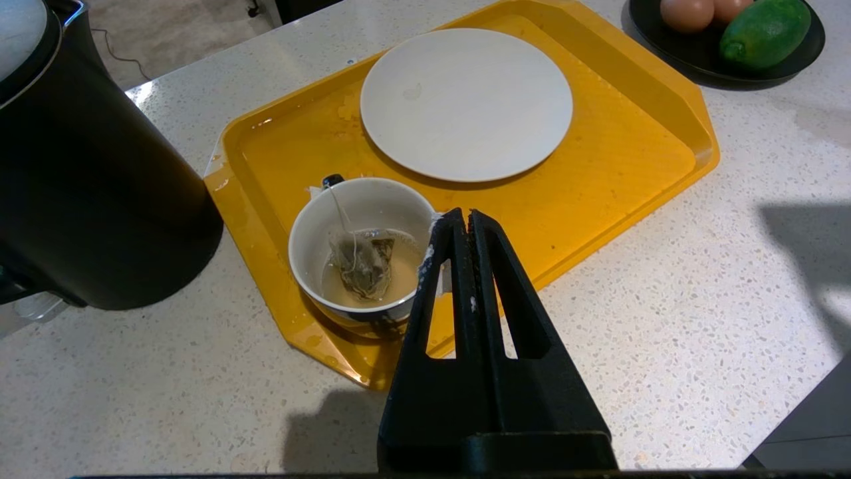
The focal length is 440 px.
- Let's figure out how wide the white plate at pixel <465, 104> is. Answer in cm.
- 20.4 centimeters
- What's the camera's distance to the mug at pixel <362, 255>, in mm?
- 305 millimeters
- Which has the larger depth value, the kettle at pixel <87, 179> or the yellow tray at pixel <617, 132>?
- the yellow tray
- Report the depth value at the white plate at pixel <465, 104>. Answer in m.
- 0.431 meters
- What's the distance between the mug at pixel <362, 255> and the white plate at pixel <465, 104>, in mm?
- 211 millimeters
